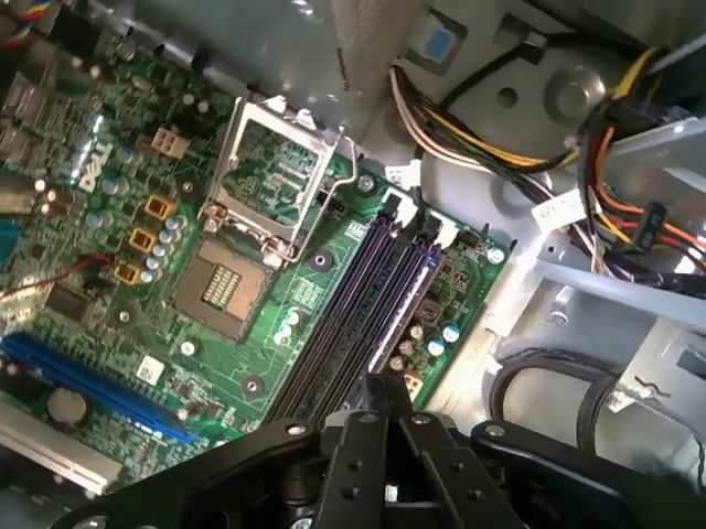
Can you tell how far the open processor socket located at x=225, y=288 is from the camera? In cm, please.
roughly 21.9cm
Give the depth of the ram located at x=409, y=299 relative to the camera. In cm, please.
roughly 19.6cm
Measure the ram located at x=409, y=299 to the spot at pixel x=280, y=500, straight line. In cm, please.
roughly 11.0cm
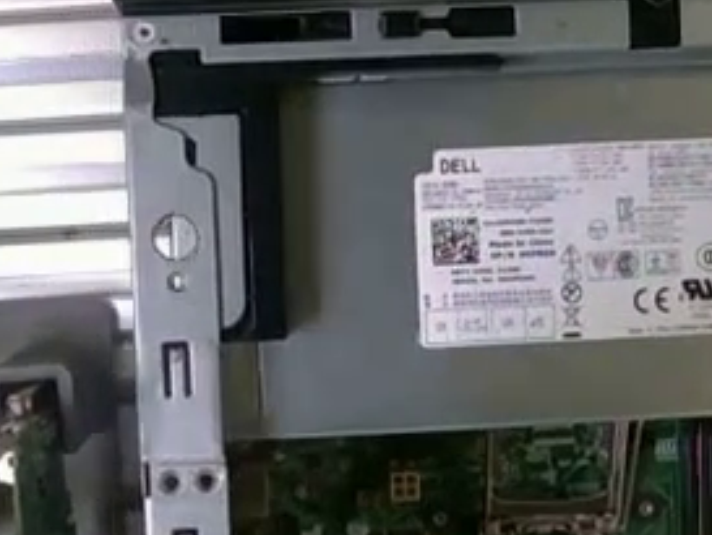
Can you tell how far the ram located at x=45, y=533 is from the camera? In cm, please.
roughly 30.6cm
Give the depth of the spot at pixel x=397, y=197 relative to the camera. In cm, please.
roughly 22.5cm
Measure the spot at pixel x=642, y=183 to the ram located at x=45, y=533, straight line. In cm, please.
roughly 20.0cm
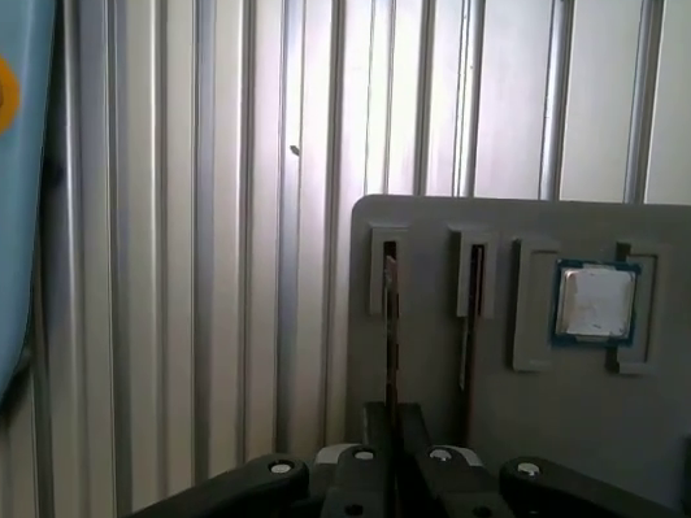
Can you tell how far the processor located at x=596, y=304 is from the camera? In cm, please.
roughly 21.5cm
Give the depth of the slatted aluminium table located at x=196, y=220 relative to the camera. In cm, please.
roughly 23.7cm
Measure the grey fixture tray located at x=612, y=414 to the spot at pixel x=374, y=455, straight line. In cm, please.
roughly 16.1cm
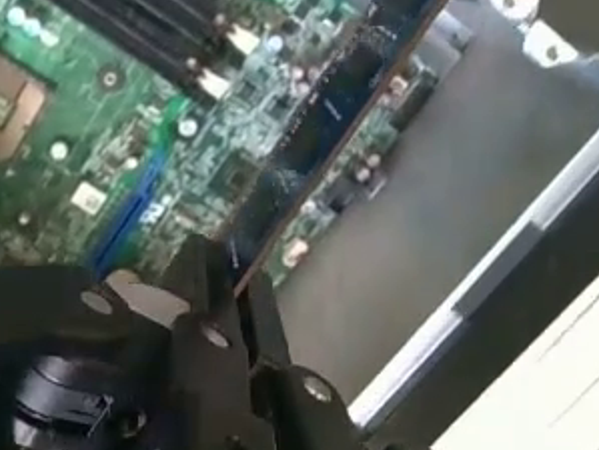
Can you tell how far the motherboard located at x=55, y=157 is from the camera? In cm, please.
roughly 33.8cm
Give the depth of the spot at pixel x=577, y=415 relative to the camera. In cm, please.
roughly 47.4cm
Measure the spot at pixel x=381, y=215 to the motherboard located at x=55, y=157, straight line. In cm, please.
roughly 14.2cm
